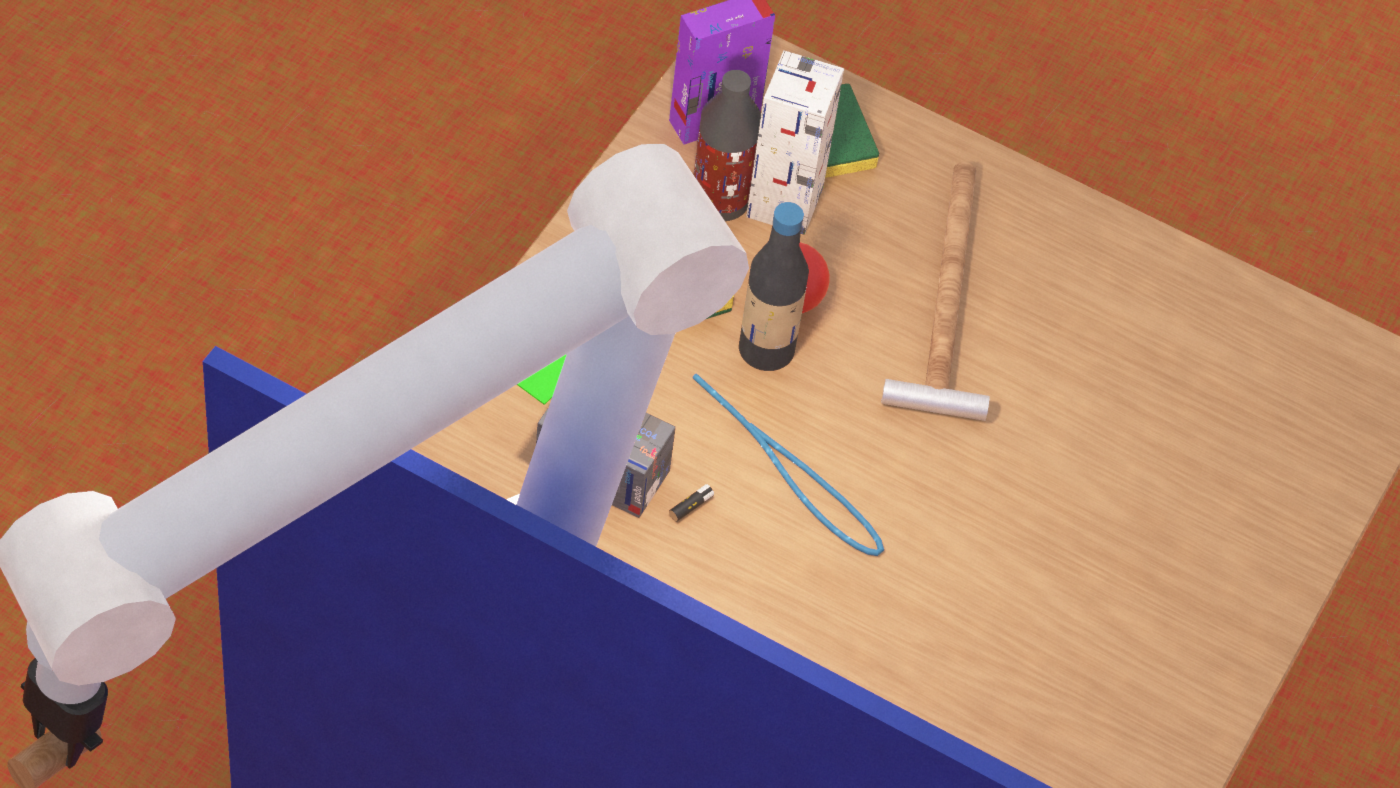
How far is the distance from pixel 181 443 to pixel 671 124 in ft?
2.948

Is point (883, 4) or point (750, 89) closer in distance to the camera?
point (750, 89)

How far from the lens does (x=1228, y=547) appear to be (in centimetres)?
351.5

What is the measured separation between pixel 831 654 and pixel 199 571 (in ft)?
2.598

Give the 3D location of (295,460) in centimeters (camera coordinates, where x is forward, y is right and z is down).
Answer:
(282.3, -33.4, 5.5)

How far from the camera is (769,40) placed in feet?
12.071

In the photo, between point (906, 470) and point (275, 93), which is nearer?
point (906, 470)

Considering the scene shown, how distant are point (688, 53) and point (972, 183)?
34.8cm

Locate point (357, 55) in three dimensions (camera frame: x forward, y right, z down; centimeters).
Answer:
(470.2, -47.1, -46.5)

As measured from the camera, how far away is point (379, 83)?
4.676m

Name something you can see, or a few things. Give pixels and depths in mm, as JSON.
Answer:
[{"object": "box", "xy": [717, 54], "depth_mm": 3656}, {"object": "battery", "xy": [691, 502], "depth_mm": 3477}]

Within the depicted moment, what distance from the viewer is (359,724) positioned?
335.9 cm

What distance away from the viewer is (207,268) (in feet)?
14.678

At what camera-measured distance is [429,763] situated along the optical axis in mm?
3342

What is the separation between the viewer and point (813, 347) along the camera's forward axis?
142.45 inches

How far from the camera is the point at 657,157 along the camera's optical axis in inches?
112.87

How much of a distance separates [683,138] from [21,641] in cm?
105.9

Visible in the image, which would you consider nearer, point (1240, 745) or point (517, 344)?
point (517, 344)
